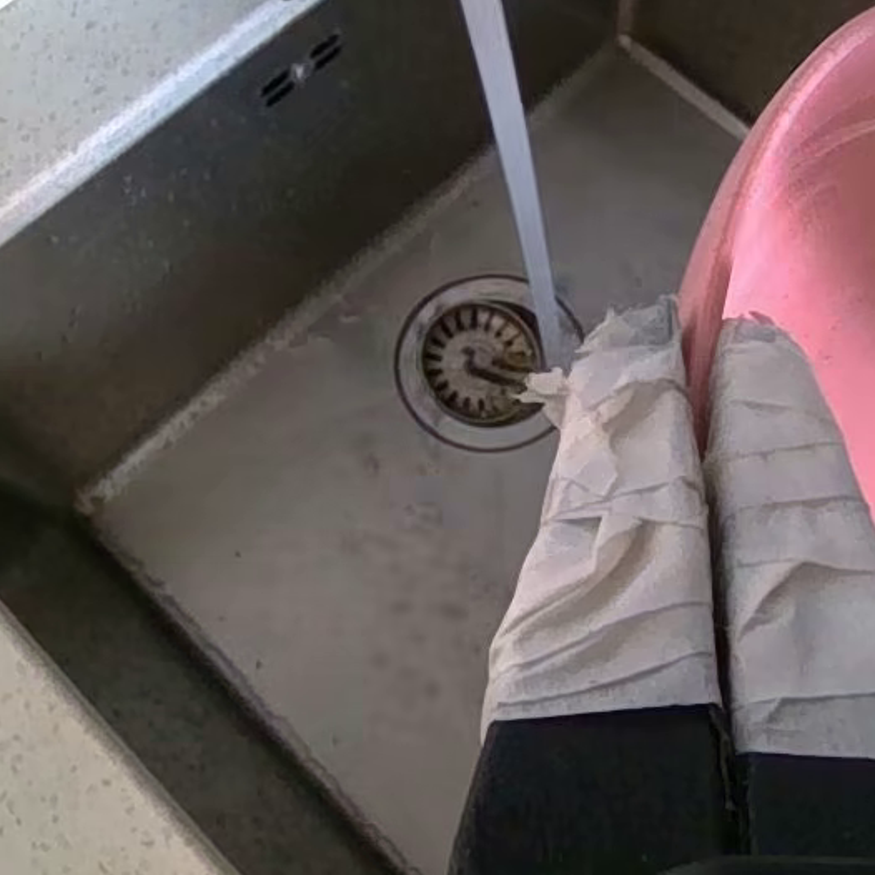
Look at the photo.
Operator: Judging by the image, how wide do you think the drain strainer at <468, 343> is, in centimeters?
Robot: About 8.5 centimeters.
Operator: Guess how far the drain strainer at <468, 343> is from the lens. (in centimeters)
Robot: Around 62.3 centimeters.
